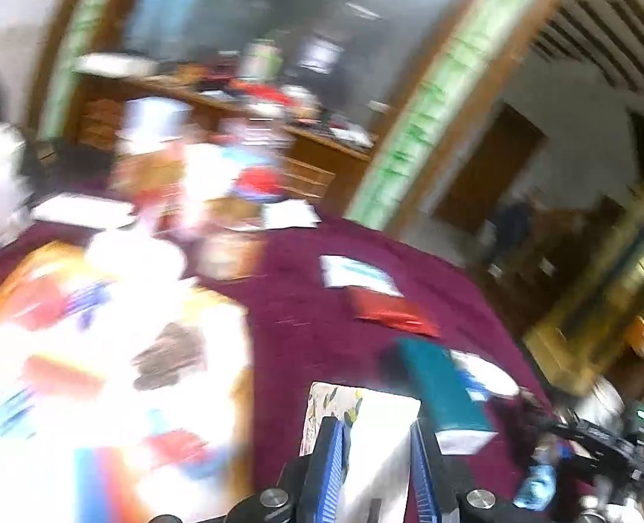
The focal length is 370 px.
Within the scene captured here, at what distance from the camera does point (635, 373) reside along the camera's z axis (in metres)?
1.840

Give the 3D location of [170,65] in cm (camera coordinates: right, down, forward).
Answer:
(-62.9, -81.6, 125.3)

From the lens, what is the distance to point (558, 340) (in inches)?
79.12

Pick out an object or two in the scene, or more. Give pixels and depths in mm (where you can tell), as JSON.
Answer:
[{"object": "white-blue packet", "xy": [358, 274], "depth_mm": 621}, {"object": "maroon table", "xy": [319, 351], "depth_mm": 429}, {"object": "teal box", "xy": [439, 387], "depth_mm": 373}, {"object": "red packet", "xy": [392, 312], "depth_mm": 549}, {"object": "bright wooden-rimmed tray", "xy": [242, 339]}]

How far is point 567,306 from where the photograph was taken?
2.031 metres

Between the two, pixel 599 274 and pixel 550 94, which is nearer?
pixel 599 274

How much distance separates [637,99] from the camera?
253.2 cm

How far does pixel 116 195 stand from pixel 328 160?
3.148ft

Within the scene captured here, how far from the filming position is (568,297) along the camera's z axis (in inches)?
80.86

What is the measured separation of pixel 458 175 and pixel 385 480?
508.9 centimetres

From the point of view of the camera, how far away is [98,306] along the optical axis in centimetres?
28.5

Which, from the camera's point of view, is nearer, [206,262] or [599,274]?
[206,262]

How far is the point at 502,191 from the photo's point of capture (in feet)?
15.568

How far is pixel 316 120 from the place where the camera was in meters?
1.342

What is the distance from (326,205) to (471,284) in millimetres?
709

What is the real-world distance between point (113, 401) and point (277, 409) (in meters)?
0.156

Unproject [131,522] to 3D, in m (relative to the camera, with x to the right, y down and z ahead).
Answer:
(-0.135, 0.160, 0.173)
